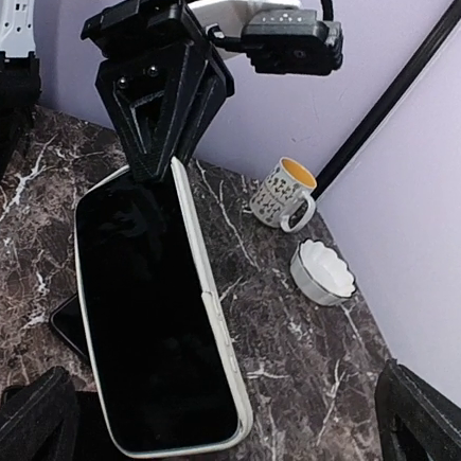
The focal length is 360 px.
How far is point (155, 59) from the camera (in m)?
0.186
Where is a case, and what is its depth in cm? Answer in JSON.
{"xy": [211, 299], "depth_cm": 15.1}
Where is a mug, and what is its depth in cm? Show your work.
Position in the image: (284, 191)
Edge pixels: (268, 225), (309, 171)
Apparent size = sqrt((309 - 268)**2 + (225 - 171)**2) = 68 px
Real size ~ 13.6 cm
Depth = focal length * real size / apparent size = 360 * 13.6 / 68 = 72.0 cm
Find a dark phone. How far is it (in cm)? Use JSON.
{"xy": [164, 387], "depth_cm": 14.7}
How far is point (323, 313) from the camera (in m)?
0.610
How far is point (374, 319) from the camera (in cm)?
71.7
